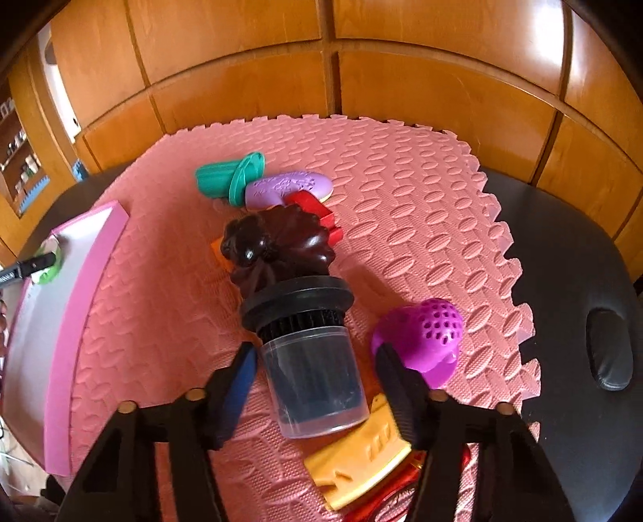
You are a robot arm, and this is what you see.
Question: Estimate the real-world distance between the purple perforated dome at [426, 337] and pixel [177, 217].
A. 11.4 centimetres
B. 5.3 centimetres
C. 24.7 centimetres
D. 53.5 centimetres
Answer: C

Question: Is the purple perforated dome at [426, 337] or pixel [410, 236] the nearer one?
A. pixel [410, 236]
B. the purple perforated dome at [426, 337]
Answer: B

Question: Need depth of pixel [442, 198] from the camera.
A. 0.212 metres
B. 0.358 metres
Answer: A

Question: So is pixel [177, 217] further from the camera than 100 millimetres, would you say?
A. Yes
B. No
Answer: A

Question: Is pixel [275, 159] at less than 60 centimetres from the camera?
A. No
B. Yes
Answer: B

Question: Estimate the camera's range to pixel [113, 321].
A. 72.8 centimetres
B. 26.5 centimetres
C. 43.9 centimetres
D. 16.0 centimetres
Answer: D

